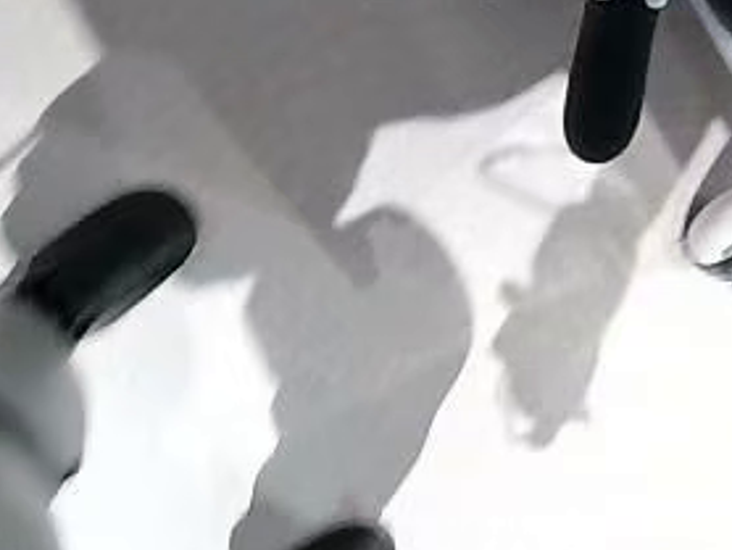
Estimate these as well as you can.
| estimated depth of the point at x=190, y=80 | 0.602 m |
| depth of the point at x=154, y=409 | 0.609 m |
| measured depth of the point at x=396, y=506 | 0.655 m |
